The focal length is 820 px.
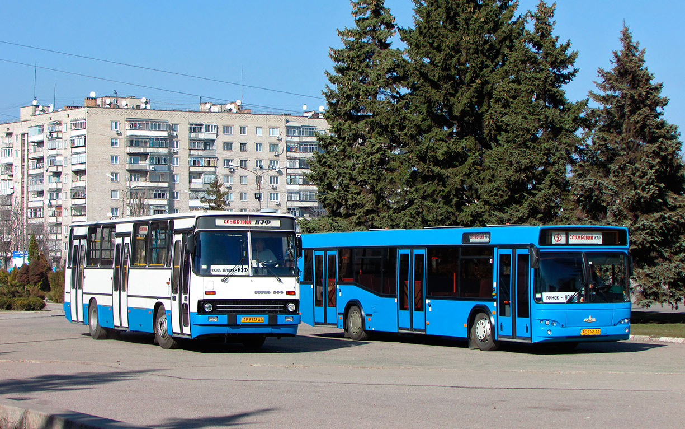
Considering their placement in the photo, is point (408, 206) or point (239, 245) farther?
point (408, 206)

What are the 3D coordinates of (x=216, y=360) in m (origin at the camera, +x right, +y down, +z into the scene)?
(-2.45, 2.84, 16.03)

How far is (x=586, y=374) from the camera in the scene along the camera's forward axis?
13500 mm

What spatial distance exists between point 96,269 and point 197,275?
608 cm

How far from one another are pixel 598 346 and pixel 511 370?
22.1ft

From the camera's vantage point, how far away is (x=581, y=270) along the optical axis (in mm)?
17344

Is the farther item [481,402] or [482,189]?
[482,189]

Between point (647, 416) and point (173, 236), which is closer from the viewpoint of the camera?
point (647, 416)

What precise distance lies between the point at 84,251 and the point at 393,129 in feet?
56.4

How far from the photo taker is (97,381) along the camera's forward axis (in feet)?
41.1

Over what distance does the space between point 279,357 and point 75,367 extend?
3.94 m

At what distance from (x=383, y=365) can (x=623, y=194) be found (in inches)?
590

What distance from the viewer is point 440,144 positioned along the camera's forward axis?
34.3 m

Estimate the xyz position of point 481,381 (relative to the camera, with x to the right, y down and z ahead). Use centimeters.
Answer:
(211, 253, 1252)

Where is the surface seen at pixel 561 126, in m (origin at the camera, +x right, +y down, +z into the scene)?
(8.27, -3.32, 31.03)

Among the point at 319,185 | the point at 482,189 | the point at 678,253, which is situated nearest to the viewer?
the point at 678,253

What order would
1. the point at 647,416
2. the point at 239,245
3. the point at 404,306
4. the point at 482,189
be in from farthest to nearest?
the point at 482,189, the point at 404,306, the point at 239,245, the point at 647,416

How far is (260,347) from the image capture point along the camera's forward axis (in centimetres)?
1931

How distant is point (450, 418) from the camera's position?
29.6 feet

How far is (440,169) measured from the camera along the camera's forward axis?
34219 millimetres

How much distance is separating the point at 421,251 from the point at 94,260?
29.0 feet

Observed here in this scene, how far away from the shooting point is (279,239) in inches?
699

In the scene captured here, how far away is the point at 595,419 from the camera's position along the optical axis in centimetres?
898
